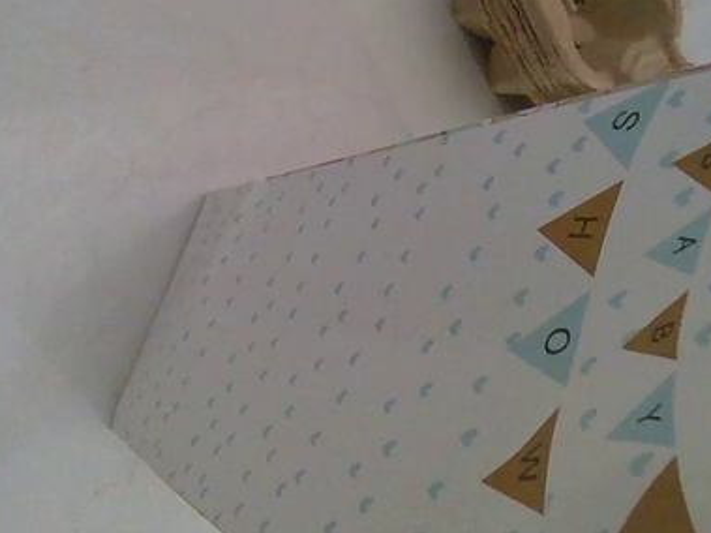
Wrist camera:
Prompt: How far away does pixel <496, 149> sit from the point where this was shot? [centimetres]
Response: The camera is 15.5 centimetres from pixel <496, 149>.

Prompt: How far away does pixel <659, 55> sit from the point where this was shot? [centimetres]
Response: The camera is 39.6 centimetres from pixel <659, 55>.

Prompt: How far away does pixel <535, 160> sit from the point where this was shot? [centimetres]
Response: The camera is 14.2 centimetres from pixel <535, 160>.

Prompt: How far away does pixel <563, 273> sit from the point where this was shot? [centimetres]
Response: The camera is 12.3 centimetres from pixel <563, 273>.

Prompt: How far away does pixel <567, 145> sit from the point where this was shot? [centimetres]
Response: The camera is 13.6 centimetres from pixel <567, 145>.

Prompt: How far away does pixel <128, 192> sit from the point where this was shot? [centimetres]
Response: The camera is 31.1 centimetres from pixel <128, 192>.

